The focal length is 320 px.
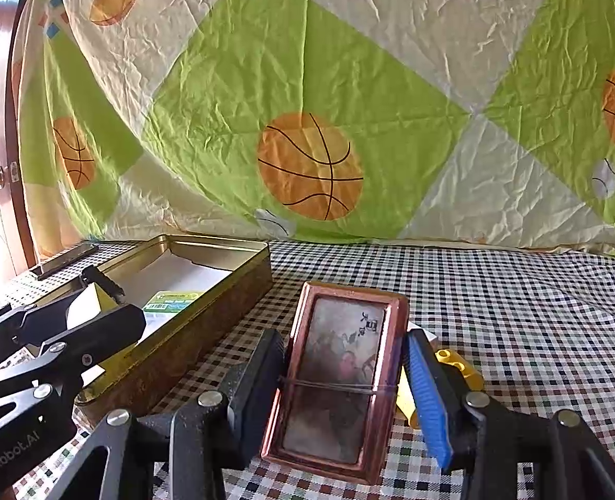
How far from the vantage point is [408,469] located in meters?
0.151

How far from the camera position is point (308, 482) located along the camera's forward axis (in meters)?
0.151

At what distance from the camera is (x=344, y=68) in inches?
15.37

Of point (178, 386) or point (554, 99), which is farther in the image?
point (554, 99)

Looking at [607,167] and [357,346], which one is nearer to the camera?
[357,346]

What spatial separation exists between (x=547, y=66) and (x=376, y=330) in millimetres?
486

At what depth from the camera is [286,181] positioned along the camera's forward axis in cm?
46.1

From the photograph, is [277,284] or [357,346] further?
[277,284]

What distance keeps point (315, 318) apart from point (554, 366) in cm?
23.6

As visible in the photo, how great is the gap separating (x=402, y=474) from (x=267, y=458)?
10.2cm

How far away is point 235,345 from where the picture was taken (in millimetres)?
285

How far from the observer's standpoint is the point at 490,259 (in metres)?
0.408

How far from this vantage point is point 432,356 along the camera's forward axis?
0.094 metres

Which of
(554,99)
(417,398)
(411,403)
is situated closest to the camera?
(417,398)

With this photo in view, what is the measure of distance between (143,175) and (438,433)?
0.605 m

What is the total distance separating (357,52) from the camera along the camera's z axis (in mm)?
379

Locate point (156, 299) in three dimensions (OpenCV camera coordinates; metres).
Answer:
(-0.158, 0.051, 0.307)

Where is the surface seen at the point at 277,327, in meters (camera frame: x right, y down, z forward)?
(-0.030, 0.076, 0.311)

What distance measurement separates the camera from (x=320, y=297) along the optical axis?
0.400 ft

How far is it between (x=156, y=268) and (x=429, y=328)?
0.367 metres

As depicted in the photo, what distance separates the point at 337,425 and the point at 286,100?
0.423m

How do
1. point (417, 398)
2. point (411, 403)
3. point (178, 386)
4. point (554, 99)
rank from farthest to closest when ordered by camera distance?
point (554, 99) > point (178, 386) > point (411, 403) > point (417, 398)

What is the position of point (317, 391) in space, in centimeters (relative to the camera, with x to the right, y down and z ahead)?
(0.3, 5.0, 10.5)
